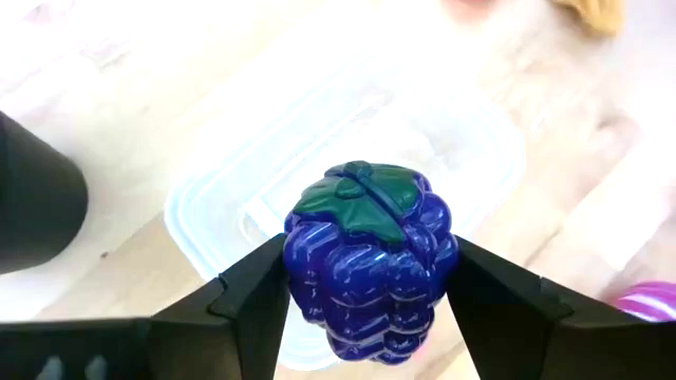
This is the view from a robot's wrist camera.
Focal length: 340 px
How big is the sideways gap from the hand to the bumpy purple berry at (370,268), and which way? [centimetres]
It comes to 0.4 cm left.

